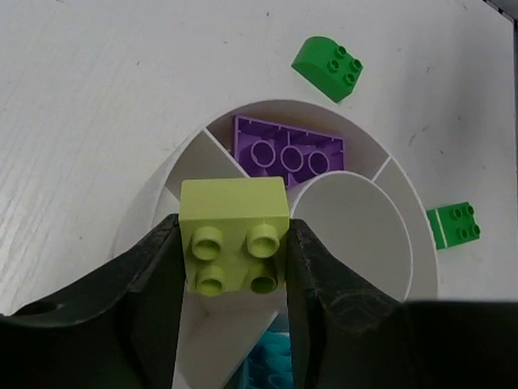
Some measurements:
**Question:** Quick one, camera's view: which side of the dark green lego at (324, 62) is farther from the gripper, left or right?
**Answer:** Right.

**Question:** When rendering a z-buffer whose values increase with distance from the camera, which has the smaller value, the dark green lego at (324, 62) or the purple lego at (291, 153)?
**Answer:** The purple lego.

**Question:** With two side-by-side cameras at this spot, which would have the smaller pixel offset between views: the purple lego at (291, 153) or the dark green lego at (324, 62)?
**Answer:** The dark green lego.

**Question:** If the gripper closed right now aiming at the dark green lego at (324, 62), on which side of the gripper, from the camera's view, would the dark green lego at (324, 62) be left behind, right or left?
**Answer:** Right.

